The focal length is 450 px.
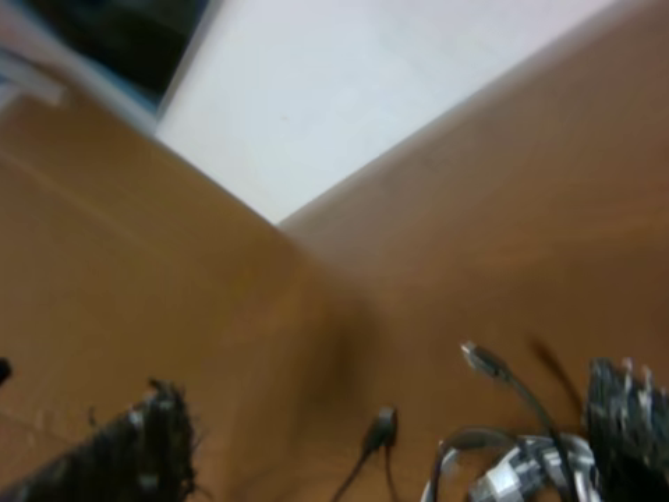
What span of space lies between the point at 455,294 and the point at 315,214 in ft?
1.826

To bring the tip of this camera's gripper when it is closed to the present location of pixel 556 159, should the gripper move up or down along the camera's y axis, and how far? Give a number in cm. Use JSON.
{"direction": "up", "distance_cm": 11.6}

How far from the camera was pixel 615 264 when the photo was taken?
274 millimetres

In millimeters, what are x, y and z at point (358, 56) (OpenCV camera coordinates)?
(37, -288, 666)

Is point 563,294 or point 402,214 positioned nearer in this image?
point 563,294

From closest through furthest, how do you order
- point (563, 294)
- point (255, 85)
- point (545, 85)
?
point (563, 294)
point (545, 85)
point (255, 85)

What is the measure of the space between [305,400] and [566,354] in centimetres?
30.0

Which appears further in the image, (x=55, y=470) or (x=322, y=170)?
(x=322, y=170)

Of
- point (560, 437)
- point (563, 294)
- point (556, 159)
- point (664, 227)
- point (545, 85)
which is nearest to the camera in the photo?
point (560, 437)

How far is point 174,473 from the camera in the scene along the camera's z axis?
9.2cm

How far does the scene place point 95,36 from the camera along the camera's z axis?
954mm

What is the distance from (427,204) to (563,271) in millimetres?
250

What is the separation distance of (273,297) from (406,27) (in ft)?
1.564

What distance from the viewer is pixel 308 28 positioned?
67.2cm

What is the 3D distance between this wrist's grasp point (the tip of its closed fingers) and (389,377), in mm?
316

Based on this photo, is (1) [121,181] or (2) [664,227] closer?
(2) [664,227]

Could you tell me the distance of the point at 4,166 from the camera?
0.904m

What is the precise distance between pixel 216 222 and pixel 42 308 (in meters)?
0.380

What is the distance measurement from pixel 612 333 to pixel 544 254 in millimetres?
95

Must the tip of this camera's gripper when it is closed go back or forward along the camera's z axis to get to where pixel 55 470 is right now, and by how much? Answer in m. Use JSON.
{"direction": "back", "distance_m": 0.029}

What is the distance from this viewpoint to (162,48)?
0.891m

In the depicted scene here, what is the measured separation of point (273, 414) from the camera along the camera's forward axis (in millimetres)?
534

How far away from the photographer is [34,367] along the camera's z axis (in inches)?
33.69

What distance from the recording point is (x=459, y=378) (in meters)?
0.327

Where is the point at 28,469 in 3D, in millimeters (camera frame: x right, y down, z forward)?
(-521, 374, 822)

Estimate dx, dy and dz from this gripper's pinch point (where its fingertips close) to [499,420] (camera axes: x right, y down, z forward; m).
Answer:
(0.096, 0.073, 0.183)

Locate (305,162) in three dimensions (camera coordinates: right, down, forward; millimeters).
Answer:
(-54, -177, 914)
